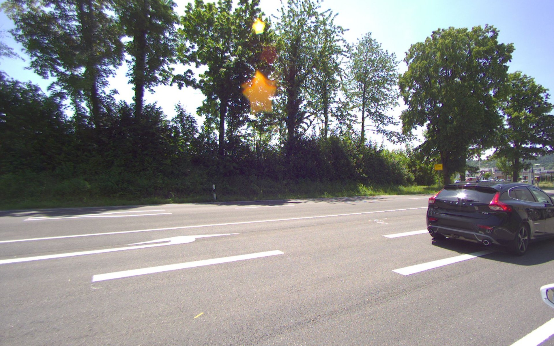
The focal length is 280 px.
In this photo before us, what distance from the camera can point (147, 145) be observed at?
59.0 ft

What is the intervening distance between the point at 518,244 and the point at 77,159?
19.8 metres

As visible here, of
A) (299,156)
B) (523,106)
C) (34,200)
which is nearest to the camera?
(34,200)

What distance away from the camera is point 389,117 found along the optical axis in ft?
101

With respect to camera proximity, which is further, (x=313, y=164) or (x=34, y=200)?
(x=313, y=164)

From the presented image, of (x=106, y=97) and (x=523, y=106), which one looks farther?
(x=523, y=106)

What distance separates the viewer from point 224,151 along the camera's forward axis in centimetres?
2230

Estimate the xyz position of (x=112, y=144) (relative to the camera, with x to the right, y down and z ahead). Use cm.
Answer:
(-1021, -181, 1744)

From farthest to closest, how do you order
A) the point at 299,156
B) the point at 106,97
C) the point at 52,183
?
the point at 299,156 → the point at 106,97 → the point at 52,183

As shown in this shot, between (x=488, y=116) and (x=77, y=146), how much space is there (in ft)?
120

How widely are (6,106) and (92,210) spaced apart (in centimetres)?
997

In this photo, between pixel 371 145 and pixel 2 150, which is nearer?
pixel 2 150

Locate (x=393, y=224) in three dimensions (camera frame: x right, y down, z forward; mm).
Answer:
(3316, 1381, 8221)

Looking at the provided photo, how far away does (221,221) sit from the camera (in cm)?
831

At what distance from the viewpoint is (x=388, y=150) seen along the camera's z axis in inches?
1332

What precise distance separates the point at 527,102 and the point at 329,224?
52.2 metres

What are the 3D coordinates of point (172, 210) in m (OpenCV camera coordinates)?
(-4.01, 1.27, 10.67)

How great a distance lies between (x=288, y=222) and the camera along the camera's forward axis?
8338mm

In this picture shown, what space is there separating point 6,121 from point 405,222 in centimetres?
1883

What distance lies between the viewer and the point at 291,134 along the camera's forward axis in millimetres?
25245

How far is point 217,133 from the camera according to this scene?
2235 centimetres

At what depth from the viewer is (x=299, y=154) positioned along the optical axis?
81.5 ft

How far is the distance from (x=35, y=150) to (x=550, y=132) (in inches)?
2327
